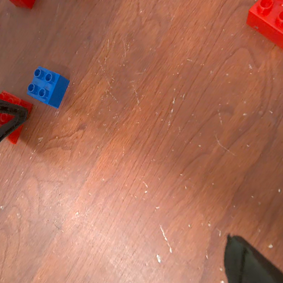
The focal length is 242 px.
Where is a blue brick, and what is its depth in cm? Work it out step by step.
Pixel: (48, 86)
Opposite edges: (32, 80), (64, 94)
Size in pixels = √((64 − 32)² + (94 − 80)²) = 35 px
Actual size ≈ 3.7 cm
Depth = focal length × actual size / size in pixels = 242 × 3.7 / 35 = 25.6 cm
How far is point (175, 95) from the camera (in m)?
0.213
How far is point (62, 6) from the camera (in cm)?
28.3
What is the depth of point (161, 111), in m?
0.215
